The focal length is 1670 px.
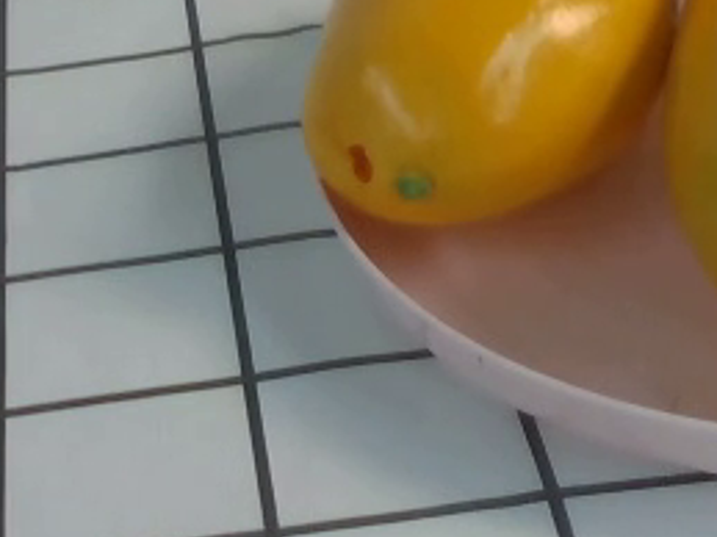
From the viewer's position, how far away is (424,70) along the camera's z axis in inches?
11.97

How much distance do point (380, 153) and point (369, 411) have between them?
0.047 metres

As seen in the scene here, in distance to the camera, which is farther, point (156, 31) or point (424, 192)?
point (156, 31)

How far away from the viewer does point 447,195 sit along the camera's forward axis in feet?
1.015

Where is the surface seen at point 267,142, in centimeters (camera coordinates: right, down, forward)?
(-2.0, -2.8, 37.6)

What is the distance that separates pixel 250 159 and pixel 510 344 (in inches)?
3.35

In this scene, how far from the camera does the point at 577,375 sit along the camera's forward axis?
12.19 inches

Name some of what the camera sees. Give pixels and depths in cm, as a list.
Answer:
- pink plate (613, 347): 31.5 cm

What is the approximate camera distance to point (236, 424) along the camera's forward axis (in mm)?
308

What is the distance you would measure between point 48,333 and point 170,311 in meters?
0.025

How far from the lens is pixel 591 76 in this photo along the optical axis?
31.0 centimetres

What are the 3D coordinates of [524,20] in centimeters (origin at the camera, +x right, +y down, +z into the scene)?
(2.9, -4.4, 30.7)

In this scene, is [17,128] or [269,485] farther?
[17,128]

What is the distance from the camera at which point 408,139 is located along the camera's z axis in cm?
30.5

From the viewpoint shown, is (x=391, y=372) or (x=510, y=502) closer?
(x=510, y=502)

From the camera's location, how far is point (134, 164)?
374 mm

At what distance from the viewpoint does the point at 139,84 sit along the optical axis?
0.398 meters

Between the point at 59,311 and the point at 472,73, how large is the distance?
0.097m
